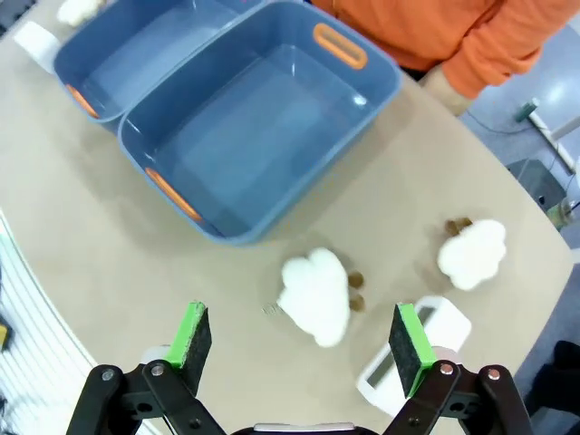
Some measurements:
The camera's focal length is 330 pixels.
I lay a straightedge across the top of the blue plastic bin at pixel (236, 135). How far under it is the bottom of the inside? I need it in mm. 86
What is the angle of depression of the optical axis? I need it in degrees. 78
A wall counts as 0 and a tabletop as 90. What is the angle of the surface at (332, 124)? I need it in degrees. 89
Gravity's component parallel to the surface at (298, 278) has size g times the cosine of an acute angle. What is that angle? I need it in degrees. 68
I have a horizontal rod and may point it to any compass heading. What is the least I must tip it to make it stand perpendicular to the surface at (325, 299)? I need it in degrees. 86
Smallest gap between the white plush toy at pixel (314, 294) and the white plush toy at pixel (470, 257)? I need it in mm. 118
